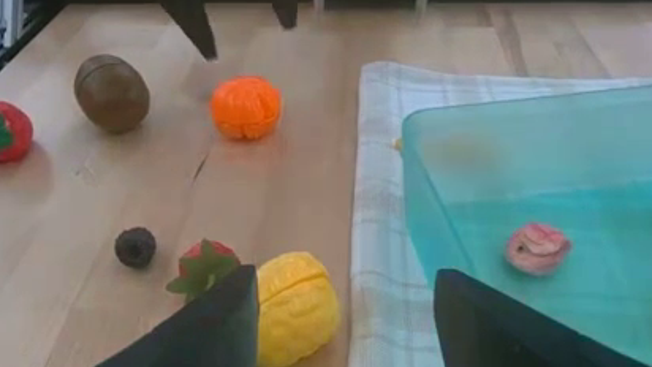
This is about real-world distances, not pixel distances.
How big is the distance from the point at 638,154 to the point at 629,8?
0.920 ft

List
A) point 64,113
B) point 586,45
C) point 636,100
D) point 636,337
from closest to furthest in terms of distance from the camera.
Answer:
point 636,337
point 636,100
point 64,113
point 586,45

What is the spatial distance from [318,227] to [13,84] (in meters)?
0.33

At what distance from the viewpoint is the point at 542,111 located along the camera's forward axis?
0.996ft

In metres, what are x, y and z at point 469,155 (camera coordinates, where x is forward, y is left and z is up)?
(0.309, -0.084, 0.016)

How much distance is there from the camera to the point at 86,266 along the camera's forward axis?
292mm

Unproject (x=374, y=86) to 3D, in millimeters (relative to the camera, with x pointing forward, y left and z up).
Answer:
(418, -38, 77)

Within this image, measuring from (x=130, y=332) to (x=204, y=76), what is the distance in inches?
10.33

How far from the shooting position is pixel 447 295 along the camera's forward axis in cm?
10.0

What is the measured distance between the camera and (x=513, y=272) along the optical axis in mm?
287

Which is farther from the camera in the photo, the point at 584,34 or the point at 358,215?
the point at 584,34

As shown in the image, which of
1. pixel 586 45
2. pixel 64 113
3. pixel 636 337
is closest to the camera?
pixel 636 337

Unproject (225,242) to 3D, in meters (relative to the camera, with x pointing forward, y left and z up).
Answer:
(0.307, 0.061, -0.036)

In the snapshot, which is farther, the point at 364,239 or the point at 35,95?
the point at 35,95

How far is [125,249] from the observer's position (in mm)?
282

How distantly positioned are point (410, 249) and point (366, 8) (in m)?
0.34

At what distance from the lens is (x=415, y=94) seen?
417mm

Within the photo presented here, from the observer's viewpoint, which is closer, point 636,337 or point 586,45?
point 636,337

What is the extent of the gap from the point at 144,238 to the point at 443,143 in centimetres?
17.9

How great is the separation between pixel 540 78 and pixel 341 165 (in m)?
0.20

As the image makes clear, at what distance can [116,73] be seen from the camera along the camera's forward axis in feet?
1.23

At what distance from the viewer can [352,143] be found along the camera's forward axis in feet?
1.24

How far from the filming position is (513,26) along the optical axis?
0.51 m
